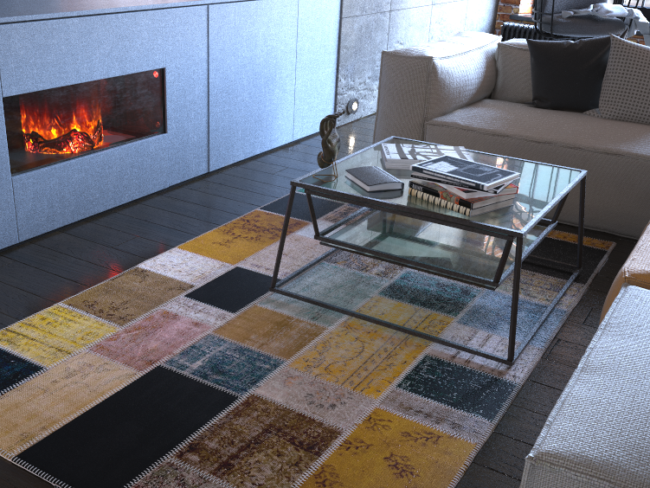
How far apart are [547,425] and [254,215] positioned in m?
2.08

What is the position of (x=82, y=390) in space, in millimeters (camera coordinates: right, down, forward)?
(-646, 391, 2006)

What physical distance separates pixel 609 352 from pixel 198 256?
1643mm

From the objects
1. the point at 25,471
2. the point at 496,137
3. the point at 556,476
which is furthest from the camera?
the point at 496,137

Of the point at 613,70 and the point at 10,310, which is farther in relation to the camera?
the point at 613,70

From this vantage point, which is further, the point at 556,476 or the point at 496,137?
the point at 496,137

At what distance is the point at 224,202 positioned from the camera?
11.4ft

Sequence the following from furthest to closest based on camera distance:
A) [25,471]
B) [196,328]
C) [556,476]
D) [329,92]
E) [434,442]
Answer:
[329,92] > [196,328] > [434,442] > [25,471] > [556,476]

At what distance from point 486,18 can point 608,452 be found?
6126 millimetres

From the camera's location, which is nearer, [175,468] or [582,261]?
[175,468]

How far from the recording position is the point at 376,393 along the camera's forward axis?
2.08 m

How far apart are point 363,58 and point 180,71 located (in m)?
1.82

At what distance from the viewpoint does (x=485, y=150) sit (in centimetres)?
350

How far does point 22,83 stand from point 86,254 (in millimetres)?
663

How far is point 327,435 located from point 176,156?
2.06 meters

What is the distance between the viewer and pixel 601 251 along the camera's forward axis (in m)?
3.15

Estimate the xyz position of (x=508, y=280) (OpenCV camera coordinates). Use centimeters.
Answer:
(67, 13, 283)

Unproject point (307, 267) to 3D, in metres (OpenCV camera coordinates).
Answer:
(-0.06, 0.09, 2.79)

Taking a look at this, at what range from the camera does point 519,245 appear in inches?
85.0

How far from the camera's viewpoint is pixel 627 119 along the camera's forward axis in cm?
360

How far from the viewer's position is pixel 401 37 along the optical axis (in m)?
5.45

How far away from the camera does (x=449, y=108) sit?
12.1 ft

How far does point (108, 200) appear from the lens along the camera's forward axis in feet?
10.7
